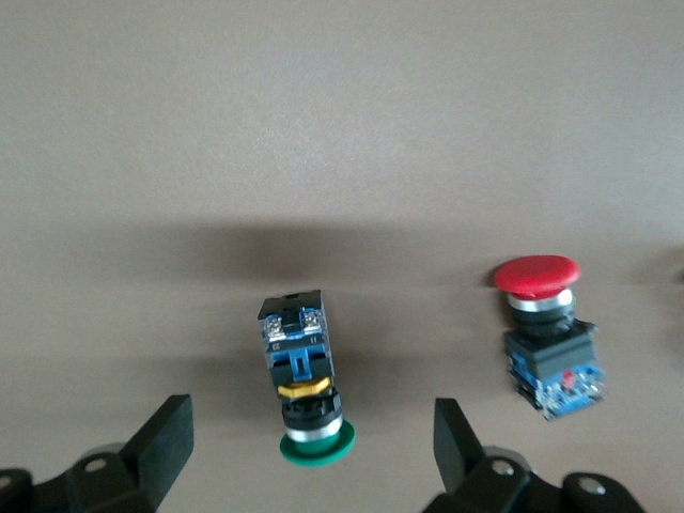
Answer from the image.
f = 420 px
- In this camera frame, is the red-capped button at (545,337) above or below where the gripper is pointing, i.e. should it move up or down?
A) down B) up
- B
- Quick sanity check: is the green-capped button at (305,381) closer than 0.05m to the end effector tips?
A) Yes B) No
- A
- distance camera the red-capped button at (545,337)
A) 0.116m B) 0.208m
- B
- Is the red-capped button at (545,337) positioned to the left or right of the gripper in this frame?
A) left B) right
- B
